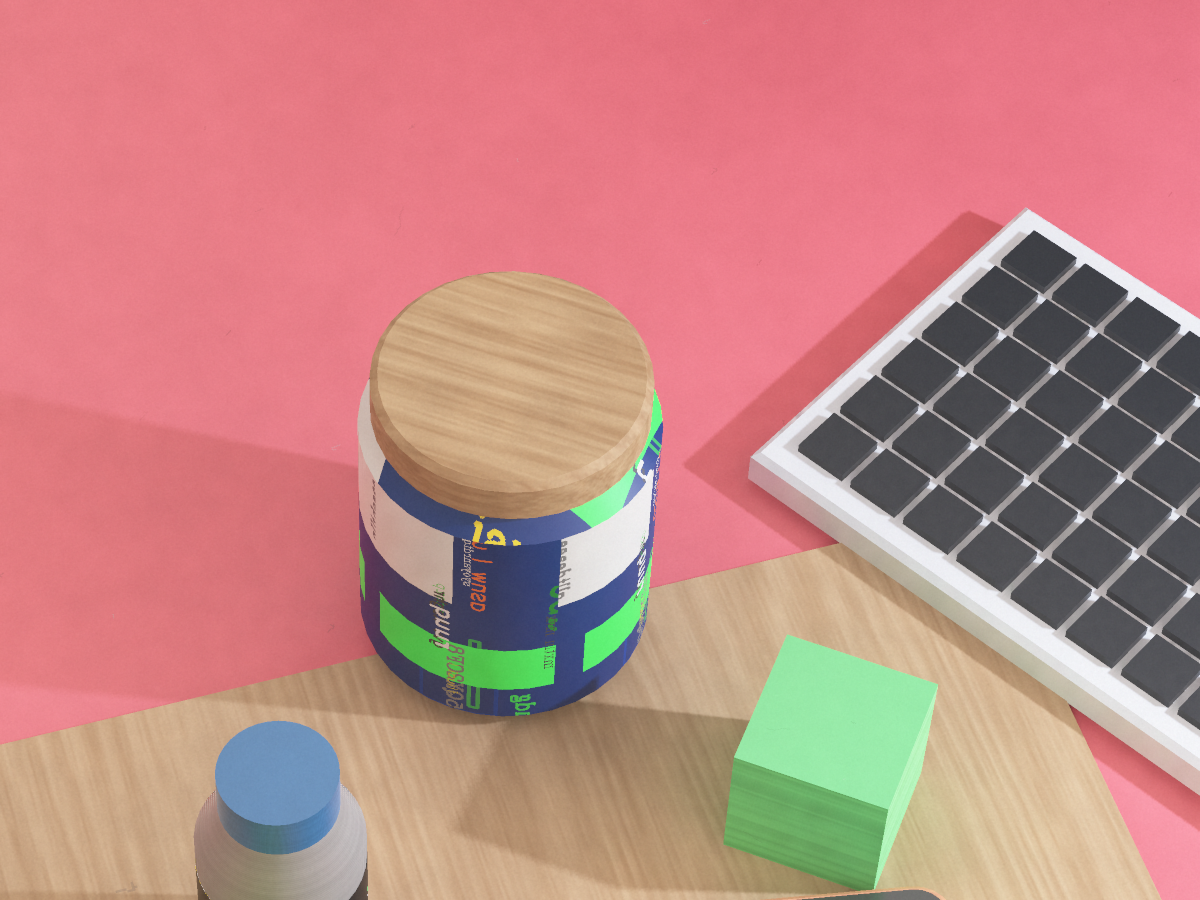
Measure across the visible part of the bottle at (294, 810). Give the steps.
Real size ≈ 3.9 cm
Edges: (200, 810), (361, 810)
Apparent size = 361 - 200 = 161 px
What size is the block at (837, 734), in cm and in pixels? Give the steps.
Real size ≈ 5.9 cm
Edges: (792, 867), (863, 660)
Apparent size = √((863 - 792)² + (867 - 660)²) = 219 px
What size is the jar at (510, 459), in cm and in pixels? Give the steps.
Real size ≈ 12.2 cm
Edges: (510, 271), (510, 715)
Apparent size = 715 - 271 = 444 px
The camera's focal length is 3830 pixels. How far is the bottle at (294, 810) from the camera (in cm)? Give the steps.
Depth = focal length · real size / apparent size = 3830 · 3.9 / 161 = 92.8 cm
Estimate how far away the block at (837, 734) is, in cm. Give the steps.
Depth = focal length · real size / apparent size = 3830 · 5.9 / 219 = 103.2 cm
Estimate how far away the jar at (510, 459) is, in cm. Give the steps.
Depth = focal length · real size / apparent size = 3830 · 12.2 / 444 = 105.2 cm
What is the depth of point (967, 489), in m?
1.080
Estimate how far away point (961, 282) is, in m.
1.131
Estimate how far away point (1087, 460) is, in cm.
108.8
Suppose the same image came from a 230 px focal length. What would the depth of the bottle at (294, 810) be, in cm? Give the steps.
Depth = focal length · real size / apparent size = 230 · 3.9 / 161 = 5.6 cm
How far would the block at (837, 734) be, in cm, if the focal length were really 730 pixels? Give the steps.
Depth = focal length · real size / apparent size = 730 · 5.9 / 219 = 19.7 cm
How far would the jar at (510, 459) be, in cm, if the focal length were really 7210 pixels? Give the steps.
Depth = focal length · real size / apparent size = 7210 · 12.2 / 444 = 198.1 cm
